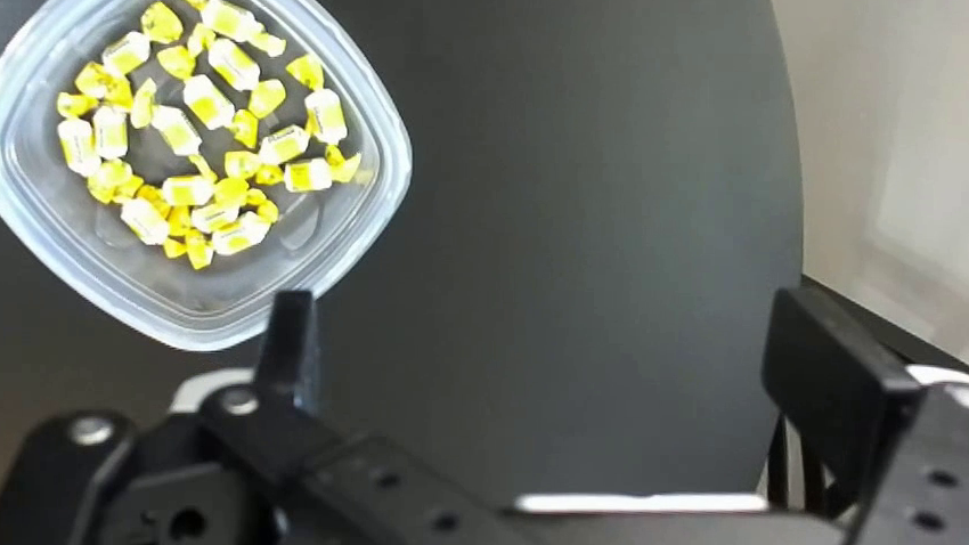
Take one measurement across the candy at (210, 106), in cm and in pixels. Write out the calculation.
Physical size ~ 2.9 cm
Edge pixels: (187, 79), (226, 125)
Size in the image = sqrt((226 - 187)**2 + (125 - 79)**2) = 60 px
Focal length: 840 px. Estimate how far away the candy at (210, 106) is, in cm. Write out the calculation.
Distance from the camera = focal length * physical size / size in the image = 840 * 2.9 / 60 = 40.6 cm
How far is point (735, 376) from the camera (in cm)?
51.2
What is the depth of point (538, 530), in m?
0.09
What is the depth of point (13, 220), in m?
0.38
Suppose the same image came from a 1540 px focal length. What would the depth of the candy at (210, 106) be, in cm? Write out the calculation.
Distance from the camera = focal length * physical size / size in the image = 1540 * 2.9 / 60 = 74.4 cm
